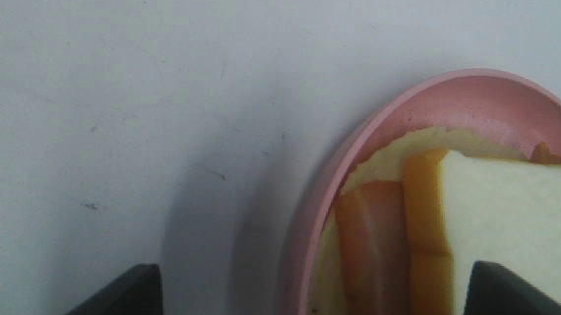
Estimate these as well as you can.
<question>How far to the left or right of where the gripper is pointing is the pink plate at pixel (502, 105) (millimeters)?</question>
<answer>From here, 90 millimeters right.</answer>
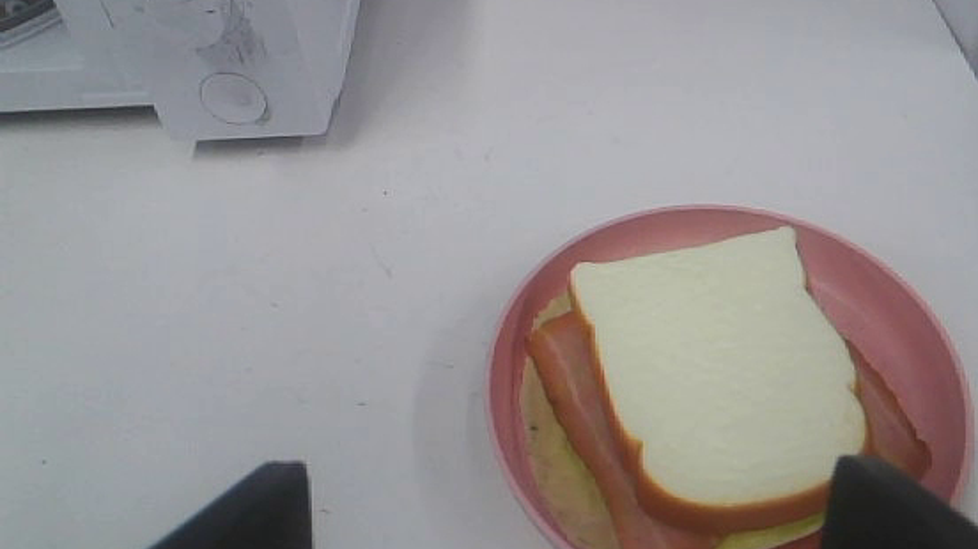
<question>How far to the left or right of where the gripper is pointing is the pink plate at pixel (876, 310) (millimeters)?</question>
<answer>From here, 153 millimeters right.</answer>
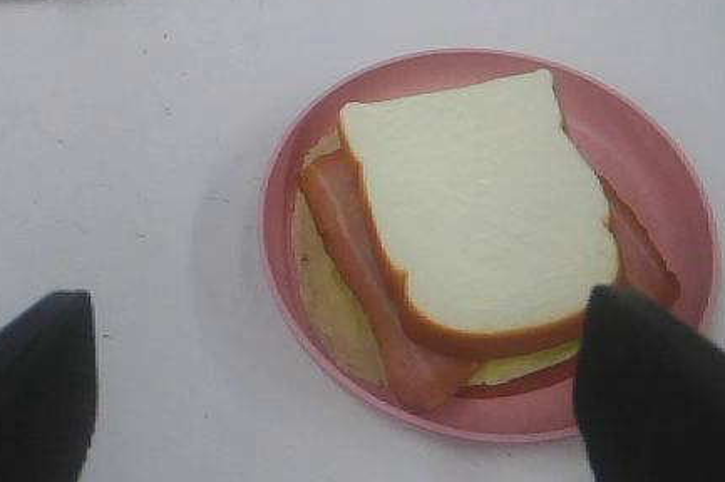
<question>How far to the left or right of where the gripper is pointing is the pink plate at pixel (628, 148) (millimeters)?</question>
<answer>From here, 153 millimeters right.</answer>
